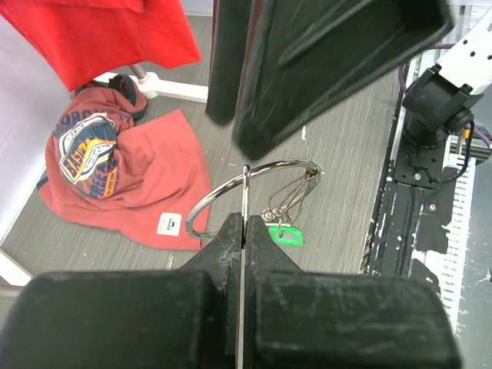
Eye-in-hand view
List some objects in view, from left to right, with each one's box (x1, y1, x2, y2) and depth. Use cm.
- red cloth: [0, 0, 201, 90]; 53.2 cm
- white metal rack: [0, 65, 208, 286]; 67.0 cm
- red cloth: [39, 87, 211, 251]; 58.7 cm

